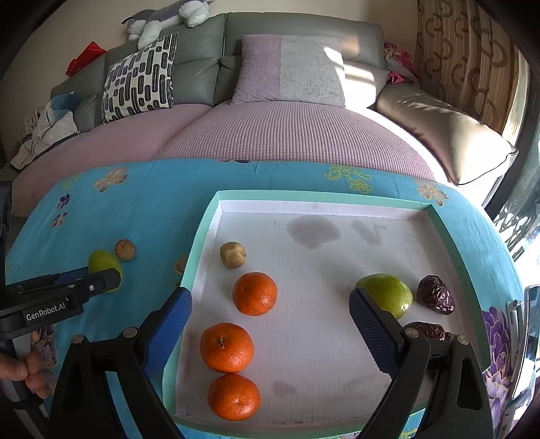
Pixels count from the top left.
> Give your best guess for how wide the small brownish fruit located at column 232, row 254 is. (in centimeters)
About 2.4 cm, judging by the image.
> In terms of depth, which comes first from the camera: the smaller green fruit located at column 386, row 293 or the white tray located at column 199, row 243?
The closer one is the smaller green fruit.
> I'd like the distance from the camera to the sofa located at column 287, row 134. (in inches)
It's roughly 15.6 in from the lens.
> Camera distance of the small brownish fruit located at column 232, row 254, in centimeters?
Somewhere near 18.3 cm.
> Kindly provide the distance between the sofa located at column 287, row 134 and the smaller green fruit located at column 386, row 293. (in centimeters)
~36.3 cm
